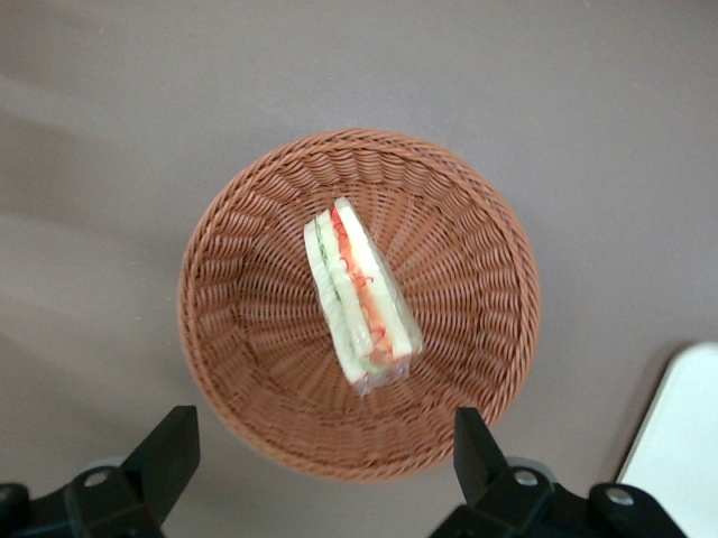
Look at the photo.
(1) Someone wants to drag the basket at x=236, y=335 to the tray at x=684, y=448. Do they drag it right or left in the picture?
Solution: right
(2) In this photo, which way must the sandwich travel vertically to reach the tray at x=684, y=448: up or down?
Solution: down
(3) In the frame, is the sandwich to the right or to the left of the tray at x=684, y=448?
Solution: left
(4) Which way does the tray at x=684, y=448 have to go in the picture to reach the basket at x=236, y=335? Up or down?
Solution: up
